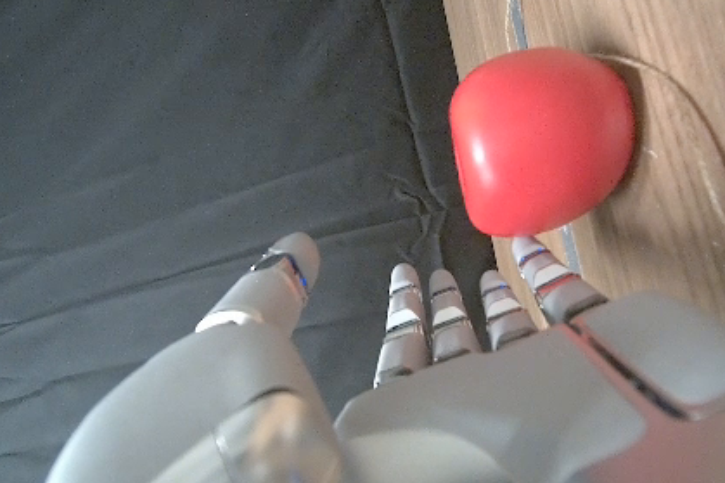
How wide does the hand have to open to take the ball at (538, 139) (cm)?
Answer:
7.0
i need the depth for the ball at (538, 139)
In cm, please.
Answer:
14.1
